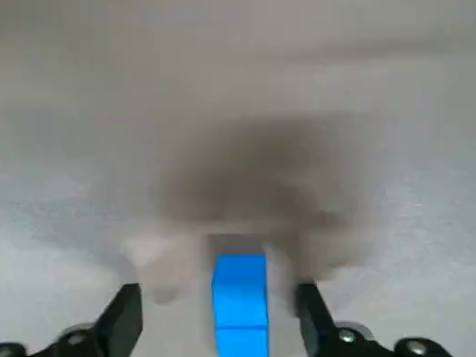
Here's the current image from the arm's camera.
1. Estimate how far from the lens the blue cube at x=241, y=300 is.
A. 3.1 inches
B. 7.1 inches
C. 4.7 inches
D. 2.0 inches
C
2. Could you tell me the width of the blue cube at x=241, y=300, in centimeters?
1.8 centimeters.
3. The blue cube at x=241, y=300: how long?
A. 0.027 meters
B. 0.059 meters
A
